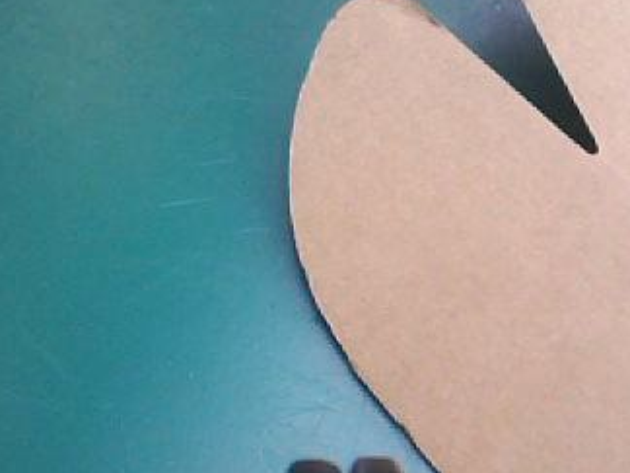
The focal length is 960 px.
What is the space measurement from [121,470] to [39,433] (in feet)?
0.095

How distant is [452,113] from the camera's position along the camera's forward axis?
0.348 metres

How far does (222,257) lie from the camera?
1.074 feet

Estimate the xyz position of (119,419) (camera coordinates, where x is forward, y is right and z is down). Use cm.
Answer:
(30.4, -6.2, 5.8)

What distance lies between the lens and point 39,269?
12.86 inches

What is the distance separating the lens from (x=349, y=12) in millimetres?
355

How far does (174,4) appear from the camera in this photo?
37.2cm

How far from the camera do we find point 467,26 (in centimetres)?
36.5

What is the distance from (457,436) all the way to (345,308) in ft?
0.182

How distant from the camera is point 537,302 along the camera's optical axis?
317 millimetres

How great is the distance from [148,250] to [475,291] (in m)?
0.112

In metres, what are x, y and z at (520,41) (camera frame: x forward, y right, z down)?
(0.362, 0.077, -0.073)

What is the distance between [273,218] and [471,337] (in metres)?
0.079

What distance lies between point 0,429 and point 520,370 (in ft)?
0.545

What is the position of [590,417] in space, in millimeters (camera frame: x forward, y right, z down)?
(300, 87, 57)

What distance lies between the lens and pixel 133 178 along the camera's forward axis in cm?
34.1

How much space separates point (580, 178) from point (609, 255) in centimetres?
3.1

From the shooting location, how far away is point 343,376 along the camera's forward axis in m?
0.309
